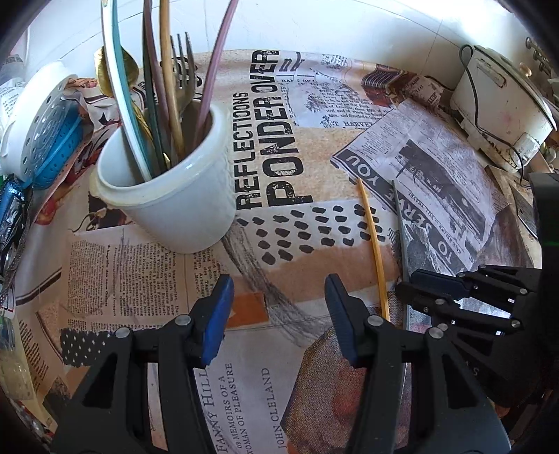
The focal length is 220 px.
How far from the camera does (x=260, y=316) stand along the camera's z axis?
150 mm

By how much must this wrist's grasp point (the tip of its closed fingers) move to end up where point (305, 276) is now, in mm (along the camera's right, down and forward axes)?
(21, 6, 35)

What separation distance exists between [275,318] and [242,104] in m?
0.271

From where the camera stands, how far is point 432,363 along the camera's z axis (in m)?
0.049

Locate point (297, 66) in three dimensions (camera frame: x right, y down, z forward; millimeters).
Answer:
(29, -265, 289)

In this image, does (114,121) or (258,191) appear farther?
(114,121)

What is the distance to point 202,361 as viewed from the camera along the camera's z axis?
0.209ft

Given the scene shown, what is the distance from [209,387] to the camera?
0.121 meters

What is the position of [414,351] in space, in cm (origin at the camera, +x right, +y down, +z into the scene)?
(5.3, 5.1, 6.2)

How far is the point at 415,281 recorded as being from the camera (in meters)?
0.155

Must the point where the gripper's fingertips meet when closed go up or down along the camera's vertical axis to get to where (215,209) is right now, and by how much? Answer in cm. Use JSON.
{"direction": "up", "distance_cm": 4.5}

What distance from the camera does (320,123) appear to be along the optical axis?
25.4cm

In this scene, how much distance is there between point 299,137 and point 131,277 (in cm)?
23.1

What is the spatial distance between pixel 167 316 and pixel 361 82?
18.45 inches

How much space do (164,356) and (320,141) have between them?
0.245 m

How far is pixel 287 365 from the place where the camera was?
0.440 ft

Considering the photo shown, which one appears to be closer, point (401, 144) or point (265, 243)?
point (265, 243)

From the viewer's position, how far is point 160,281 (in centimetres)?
15.5

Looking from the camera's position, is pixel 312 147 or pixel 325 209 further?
pixel 312 147

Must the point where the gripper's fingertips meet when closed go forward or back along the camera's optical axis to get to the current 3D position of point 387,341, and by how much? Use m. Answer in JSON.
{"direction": "back", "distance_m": 0.067}

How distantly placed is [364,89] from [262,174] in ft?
0.941

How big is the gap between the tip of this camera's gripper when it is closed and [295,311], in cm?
4.0

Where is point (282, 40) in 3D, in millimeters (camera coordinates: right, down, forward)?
(5, -304, 257)

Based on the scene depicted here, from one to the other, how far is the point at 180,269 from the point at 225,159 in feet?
0.321

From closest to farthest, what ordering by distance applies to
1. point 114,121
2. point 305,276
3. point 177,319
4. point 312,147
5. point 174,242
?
point 177,319 → point 174,242 → point 305,276 → point 312,147 → point 114,121

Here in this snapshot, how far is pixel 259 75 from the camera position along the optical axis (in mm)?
301

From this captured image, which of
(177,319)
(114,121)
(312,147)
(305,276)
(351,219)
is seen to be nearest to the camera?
(177,319)
